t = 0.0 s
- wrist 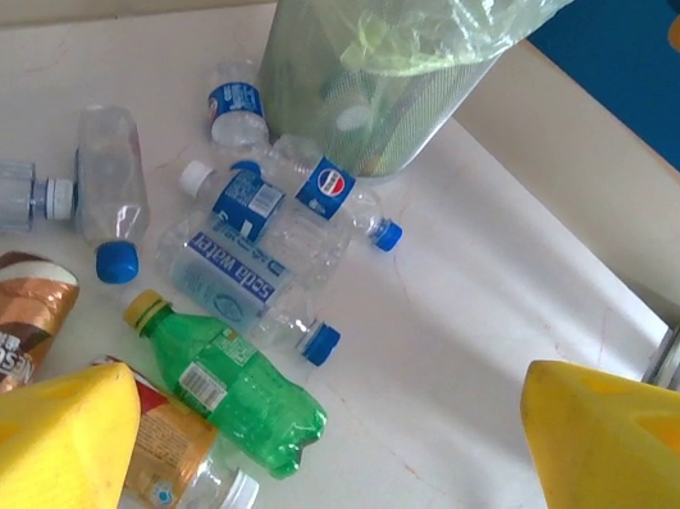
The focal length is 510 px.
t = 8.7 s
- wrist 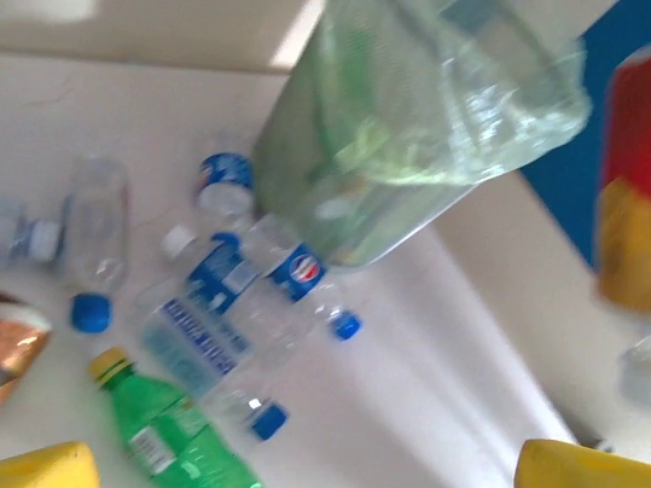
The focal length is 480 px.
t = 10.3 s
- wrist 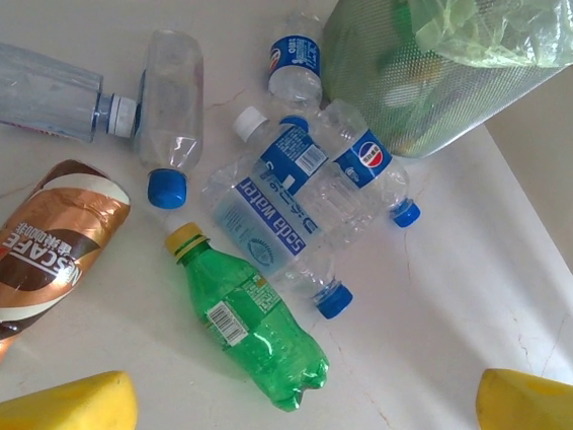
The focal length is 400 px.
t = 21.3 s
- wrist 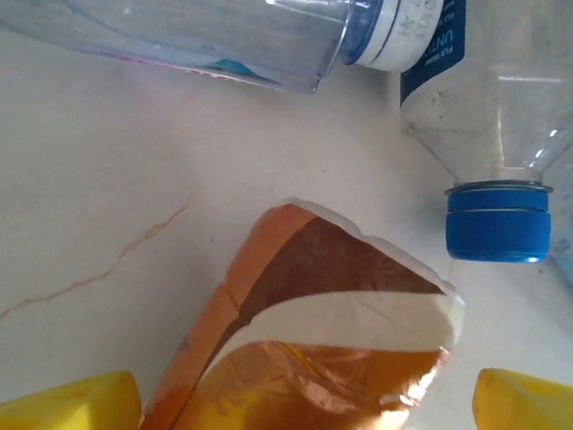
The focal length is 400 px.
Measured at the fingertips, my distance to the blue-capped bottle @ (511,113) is 9.7 cm.
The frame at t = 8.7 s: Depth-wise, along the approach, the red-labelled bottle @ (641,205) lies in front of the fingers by 9.4 cm.
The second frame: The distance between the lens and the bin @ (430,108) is 36.3 cm.
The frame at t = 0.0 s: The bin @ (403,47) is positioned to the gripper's right.
